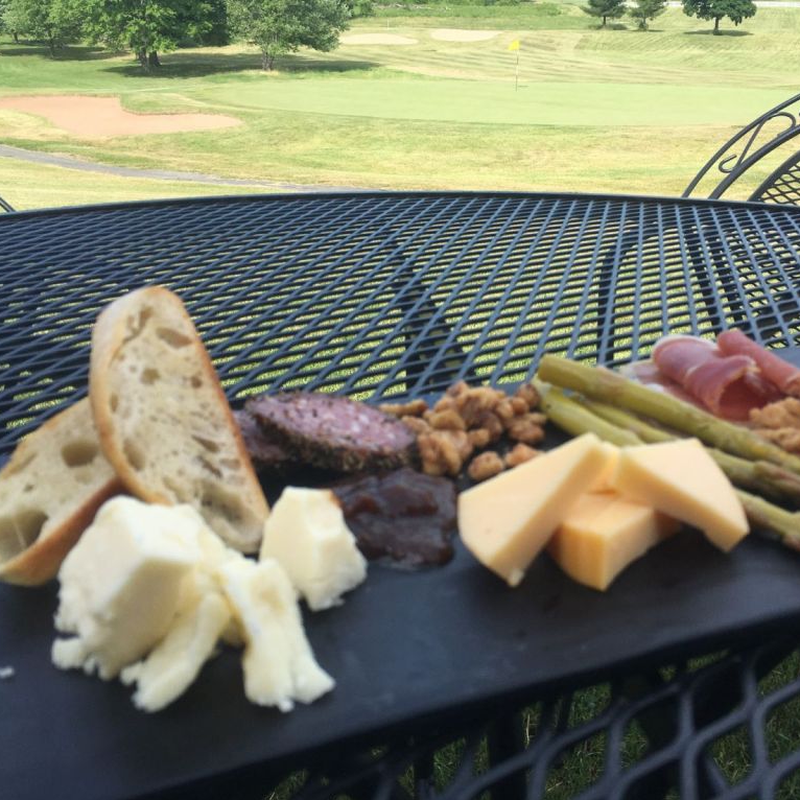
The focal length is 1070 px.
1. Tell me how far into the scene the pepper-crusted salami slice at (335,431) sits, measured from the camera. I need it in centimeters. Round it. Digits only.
38
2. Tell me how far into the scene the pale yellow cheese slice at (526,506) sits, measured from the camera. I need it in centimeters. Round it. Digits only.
32
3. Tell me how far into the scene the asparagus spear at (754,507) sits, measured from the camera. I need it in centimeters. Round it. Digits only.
35
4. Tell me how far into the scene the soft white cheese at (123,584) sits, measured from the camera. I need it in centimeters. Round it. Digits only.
28
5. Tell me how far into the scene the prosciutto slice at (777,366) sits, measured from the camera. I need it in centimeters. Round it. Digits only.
42
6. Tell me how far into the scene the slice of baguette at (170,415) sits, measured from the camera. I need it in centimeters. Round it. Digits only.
37
